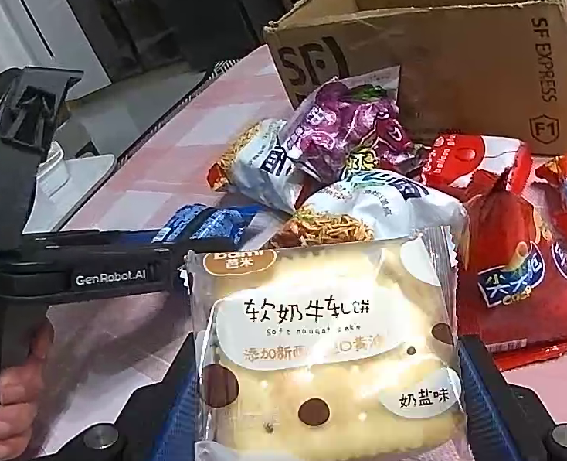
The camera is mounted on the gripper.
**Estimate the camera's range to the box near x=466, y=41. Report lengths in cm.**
About 27.1 cm.

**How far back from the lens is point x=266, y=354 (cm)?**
About 10.4 cm.

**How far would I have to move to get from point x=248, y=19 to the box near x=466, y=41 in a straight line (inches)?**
About 99.0 in.

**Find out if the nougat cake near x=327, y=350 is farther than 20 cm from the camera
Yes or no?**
No.

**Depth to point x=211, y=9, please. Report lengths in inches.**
About 101.0 in.

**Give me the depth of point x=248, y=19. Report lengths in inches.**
About 99.2 in.

